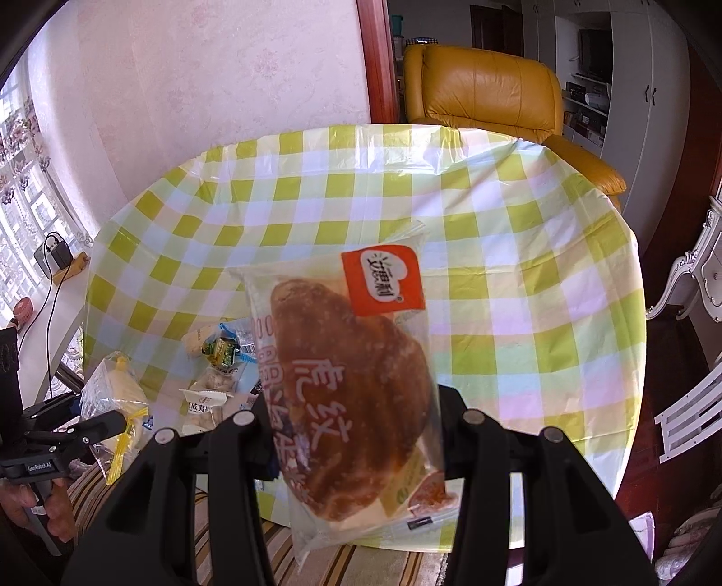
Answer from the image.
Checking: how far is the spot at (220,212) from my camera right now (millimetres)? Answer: about 549 millimetres
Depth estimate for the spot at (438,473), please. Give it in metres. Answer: about 0.064 metres
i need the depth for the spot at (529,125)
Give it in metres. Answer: about 0.960 metres
